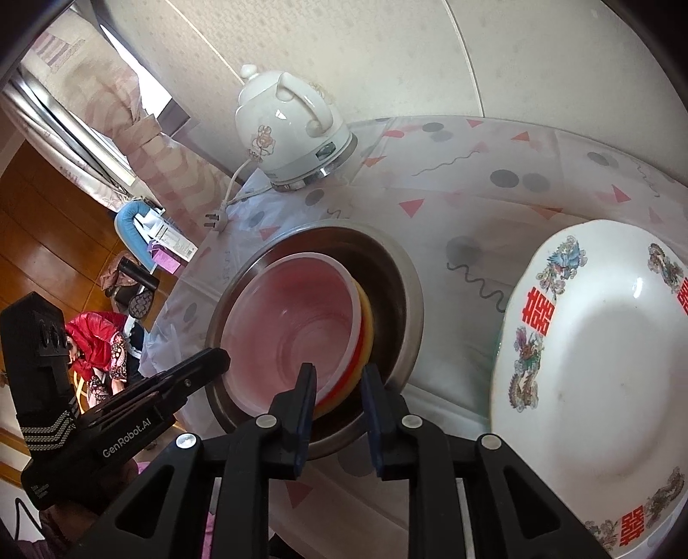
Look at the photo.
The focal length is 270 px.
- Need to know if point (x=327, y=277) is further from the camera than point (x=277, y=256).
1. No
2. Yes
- 1. No
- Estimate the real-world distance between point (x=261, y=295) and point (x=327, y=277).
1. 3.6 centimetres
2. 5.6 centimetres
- 2. 5.6 centimetres
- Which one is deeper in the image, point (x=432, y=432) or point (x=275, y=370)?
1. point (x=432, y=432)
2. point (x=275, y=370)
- 2. point (x=275, y=370)
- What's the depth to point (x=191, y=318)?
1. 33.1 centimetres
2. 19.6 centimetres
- 1. 33.1 centimetres
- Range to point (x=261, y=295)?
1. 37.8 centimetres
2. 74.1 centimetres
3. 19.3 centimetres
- 3. 19.3 centimetres
